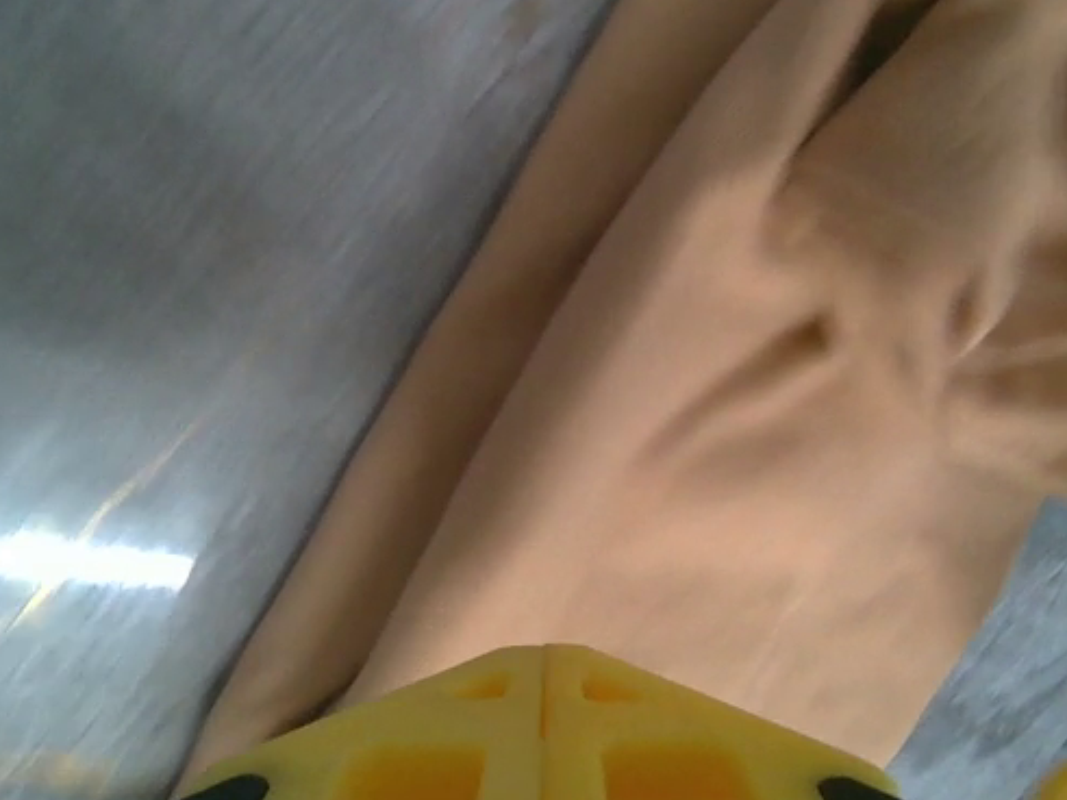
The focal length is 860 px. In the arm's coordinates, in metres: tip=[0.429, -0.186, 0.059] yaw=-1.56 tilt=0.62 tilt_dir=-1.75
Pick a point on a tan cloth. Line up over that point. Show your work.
Tan cloth: at (839, 275)
Spot straight below the gripper: (376, 496)
Gap right in the picture ≈ 0.066 m
Gap up in the picture ≈ 0.025 m
Picture right, in the arm's axes = (cos(yaw), sin(yaw)) = (cos(-1.56), sin(-1.56)) = (0.011, -1.000)
Picture up, in the arm's axes = (-sin(yaw), cos(yaw)) = (1.000, 0.011)
Move = gap right × picture right + gap up × picture up = 0.066 × (0.011, -1.000) + 0.025 × (1.000, 0.011) = (0.026, -0.066) m
Goal = tip + move = (0.429, -0.186) + (0.026, -0.066) = (0.455, -0.252) m
Length of the move = √(0.026² + (-0.066)²) = 0.071 m
Lined up to begin with (within 0.02 m)? 0.071 ≥ 0.02, so no
